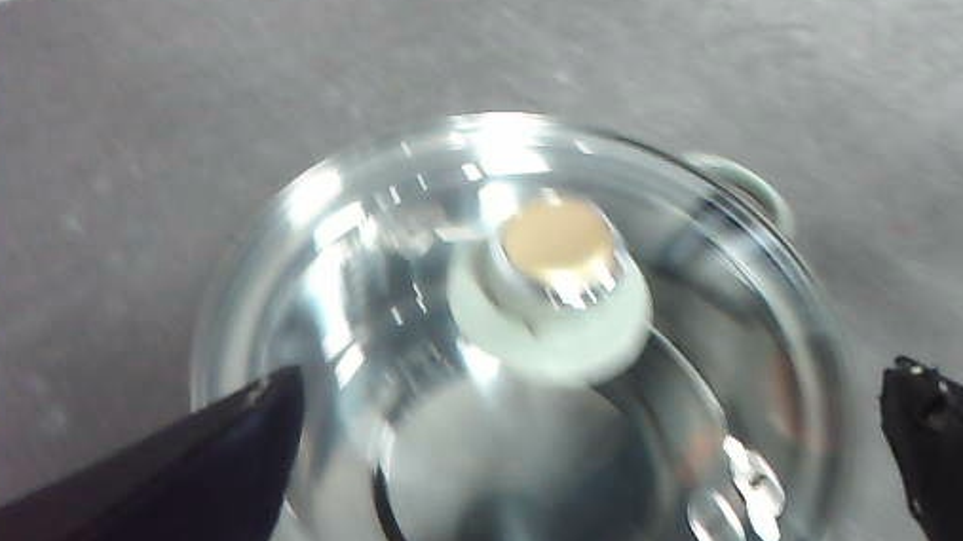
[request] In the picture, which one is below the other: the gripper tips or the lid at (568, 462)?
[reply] the lid at (568, 462)
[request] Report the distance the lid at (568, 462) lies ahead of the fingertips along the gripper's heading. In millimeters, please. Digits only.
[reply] 236
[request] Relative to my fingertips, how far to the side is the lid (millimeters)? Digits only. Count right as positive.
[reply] -14
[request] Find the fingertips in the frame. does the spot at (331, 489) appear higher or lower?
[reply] lower
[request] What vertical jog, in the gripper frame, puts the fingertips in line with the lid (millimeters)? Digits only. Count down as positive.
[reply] 187
